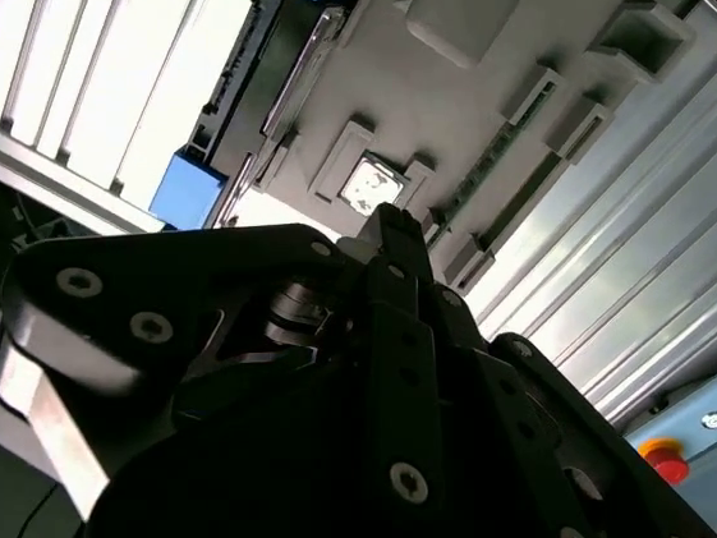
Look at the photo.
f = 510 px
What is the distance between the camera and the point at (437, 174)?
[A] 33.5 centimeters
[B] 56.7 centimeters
[A] 33.5 centimeters

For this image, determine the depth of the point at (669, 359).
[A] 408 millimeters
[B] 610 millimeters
[A] 408 millimeters

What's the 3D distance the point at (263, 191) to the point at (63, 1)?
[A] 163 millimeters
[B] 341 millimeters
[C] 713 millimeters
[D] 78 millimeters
[A] 163 millimeters

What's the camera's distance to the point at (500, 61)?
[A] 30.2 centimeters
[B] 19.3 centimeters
[A] 30.2 centimeters

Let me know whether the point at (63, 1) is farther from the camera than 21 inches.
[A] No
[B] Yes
[A] No

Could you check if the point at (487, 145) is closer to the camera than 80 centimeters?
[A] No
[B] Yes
[B] Yes

